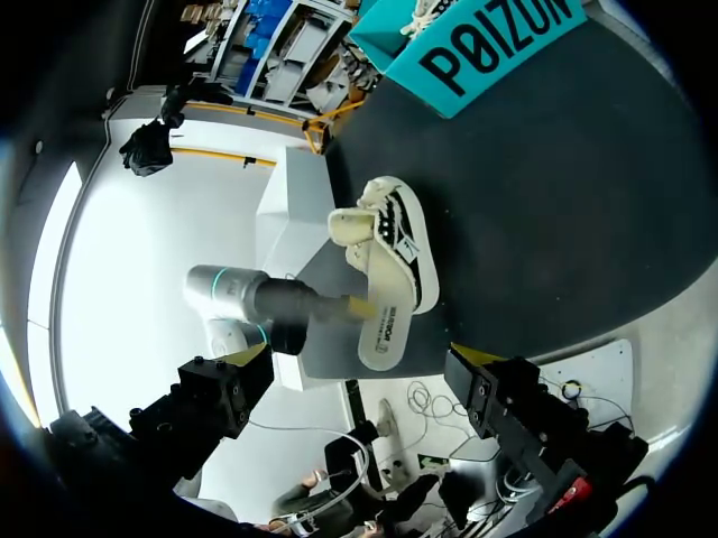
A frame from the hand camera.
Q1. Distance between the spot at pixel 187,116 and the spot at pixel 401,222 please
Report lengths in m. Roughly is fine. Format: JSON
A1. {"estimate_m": 2.5}

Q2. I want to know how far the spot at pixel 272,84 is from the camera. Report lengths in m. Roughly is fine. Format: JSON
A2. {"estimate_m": 1.6}

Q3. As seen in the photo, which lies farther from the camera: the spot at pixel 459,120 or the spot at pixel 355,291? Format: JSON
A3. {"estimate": "spot at pixel 355,291"}

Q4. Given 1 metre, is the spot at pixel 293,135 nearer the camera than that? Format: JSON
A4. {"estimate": false}

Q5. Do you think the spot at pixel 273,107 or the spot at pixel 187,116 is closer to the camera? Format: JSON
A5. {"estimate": "spot at pixel 187,116"}

